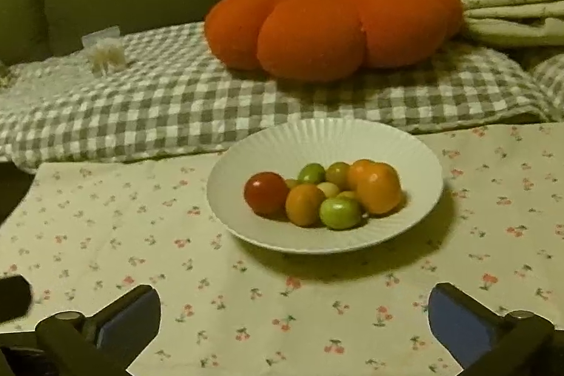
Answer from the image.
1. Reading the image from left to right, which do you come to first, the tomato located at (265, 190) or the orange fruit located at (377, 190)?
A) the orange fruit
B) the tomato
B
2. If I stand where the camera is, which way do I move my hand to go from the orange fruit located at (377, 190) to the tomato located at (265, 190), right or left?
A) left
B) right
A
